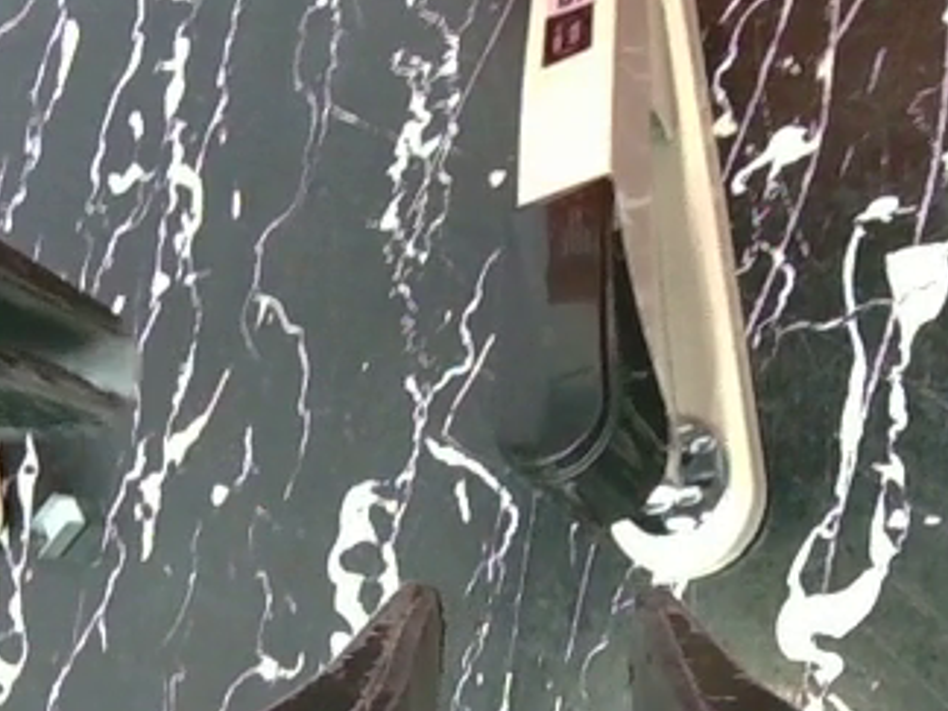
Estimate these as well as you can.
Input: State the lateral offset of the stapler at pixel (x=621, y=373) with respect to the gripper tips. Reply in plain English.
Output: My estimate is 0.6 inches to the right.
Input: Teleop check — nudging the hand 2 inches forward, would it still be short of the stapler at pixel (x=621, y=373)? (Y/N)
Output: Y
